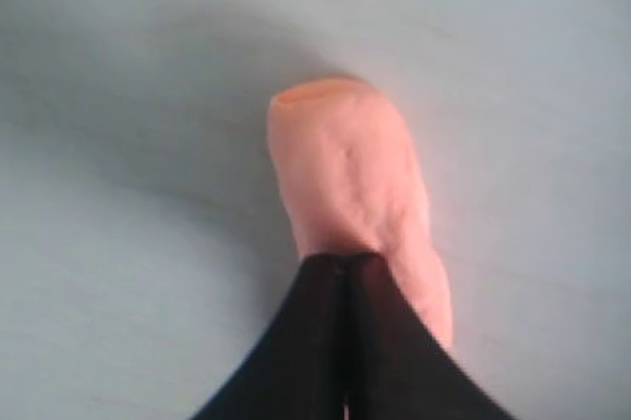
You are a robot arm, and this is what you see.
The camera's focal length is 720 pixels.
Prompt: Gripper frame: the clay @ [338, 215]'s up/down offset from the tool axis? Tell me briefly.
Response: 1.7 centimetres up.

